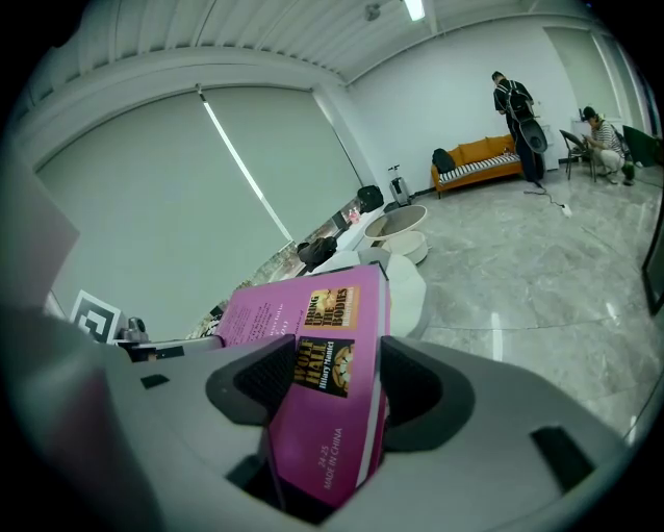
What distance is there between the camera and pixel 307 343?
0.333 ft

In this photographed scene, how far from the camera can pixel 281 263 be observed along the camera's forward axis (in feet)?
5.08

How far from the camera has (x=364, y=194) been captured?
218.2cm

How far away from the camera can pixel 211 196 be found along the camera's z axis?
927 millimetres

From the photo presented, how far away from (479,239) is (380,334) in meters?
1.68

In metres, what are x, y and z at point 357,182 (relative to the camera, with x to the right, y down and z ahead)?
(0.400, -1.323, 2.289)

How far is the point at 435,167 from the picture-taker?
2053 mm

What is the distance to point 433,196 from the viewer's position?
7.963ft

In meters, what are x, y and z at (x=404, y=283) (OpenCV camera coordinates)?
(0.468, 0.116, 0.956)

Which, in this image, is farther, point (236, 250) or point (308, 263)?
point (308, 263)

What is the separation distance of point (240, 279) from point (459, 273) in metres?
1.64

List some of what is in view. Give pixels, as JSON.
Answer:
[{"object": "orange sofa", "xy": [484, 159]}]

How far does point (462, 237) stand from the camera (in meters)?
1.25

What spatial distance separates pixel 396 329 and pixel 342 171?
213.7 cm

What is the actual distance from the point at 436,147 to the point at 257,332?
3.48 metres

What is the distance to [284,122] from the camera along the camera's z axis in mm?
1364

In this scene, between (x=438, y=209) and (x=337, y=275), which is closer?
(x=337, y=275)

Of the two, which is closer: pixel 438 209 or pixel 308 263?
pixel 308 263
